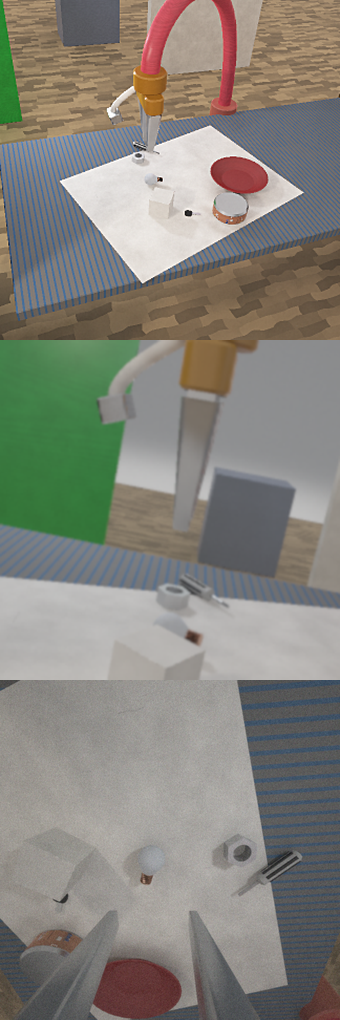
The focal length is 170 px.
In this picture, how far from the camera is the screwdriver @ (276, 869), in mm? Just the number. 204
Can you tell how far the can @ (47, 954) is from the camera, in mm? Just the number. 226
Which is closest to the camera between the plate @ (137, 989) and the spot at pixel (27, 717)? spot at pixel (27, 717)
